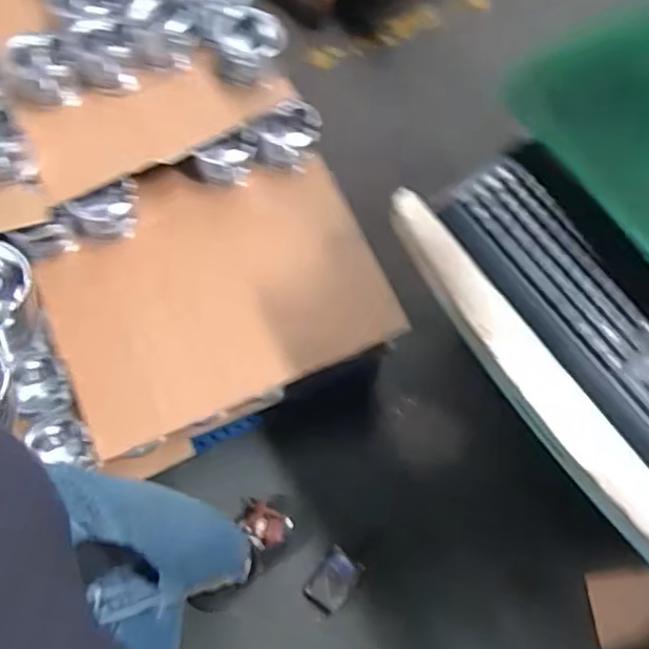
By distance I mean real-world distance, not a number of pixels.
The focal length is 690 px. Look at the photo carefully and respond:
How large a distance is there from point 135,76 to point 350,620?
45.16 inches

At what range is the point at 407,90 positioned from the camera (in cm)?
180.3

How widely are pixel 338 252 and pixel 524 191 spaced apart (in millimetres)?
489

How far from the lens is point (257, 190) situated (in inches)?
53.45

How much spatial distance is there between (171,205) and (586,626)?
1.165 metres

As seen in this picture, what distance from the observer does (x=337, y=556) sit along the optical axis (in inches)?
52.90

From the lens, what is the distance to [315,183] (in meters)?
1.365

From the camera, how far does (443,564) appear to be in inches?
58.32

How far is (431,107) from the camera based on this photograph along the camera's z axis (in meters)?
1.793

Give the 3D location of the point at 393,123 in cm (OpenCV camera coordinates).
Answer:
(18.2, -53.2, 181.3)

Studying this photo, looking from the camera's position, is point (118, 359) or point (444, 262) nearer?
point (444, 262)

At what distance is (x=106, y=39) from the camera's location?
1.284 m

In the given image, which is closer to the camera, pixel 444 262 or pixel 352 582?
pixel 444 262

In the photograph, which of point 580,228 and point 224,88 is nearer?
point 580,228

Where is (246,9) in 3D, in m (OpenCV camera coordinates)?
(-0.149, -0.598, 1.304)

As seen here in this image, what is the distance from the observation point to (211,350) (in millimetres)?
1288

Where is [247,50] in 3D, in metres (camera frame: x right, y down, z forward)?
(-0.146, -0.518, 1.298)

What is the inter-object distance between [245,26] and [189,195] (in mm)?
337

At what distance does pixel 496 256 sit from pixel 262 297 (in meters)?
0.570

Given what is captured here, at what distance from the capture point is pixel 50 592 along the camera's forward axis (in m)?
0.312

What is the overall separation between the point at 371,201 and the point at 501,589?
98.1 cm

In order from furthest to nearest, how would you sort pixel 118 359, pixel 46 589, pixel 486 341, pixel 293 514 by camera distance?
pixel 293 514, pixel 118 359, pixel 486 341, pixel 46 589

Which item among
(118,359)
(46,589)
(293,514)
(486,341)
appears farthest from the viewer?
(293,514)
